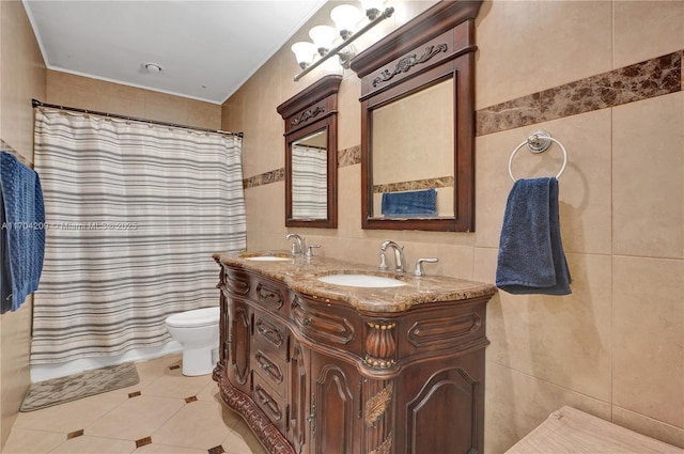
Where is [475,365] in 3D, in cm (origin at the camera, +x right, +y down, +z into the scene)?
(47, 49, 114)

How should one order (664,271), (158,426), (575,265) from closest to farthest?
(664,271), (575,265), (158,426)

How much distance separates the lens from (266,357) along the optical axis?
153 cm

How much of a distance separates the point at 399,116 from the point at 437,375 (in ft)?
3.60

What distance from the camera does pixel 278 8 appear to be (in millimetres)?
2049

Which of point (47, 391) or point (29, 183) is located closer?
point (29, 183)

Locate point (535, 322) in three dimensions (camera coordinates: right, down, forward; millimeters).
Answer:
(623, 306, 1037)

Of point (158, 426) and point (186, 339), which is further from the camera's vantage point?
point (186, 339)

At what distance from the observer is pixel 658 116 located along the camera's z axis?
81 centimetres

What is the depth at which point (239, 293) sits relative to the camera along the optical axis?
5.84ft

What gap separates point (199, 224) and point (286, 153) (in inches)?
46.8

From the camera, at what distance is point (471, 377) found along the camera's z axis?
3.70 ft

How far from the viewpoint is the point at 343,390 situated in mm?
1036

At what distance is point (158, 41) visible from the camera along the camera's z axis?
7.91 ft

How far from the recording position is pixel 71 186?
7.78ft

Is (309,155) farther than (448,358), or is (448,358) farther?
(309,155)

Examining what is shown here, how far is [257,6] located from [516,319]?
2.24m

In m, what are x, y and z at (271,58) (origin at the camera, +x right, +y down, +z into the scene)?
(-0.56, -1.35, 2.57)

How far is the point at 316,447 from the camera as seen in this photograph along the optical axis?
114 cm

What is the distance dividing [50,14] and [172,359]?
263 centimetres

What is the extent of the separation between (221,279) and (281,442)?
1.02m

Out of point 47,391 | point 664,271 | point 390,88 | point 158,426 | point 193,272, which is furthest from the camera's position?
point 193,272

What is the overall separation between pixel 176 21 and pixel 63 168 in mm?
1327
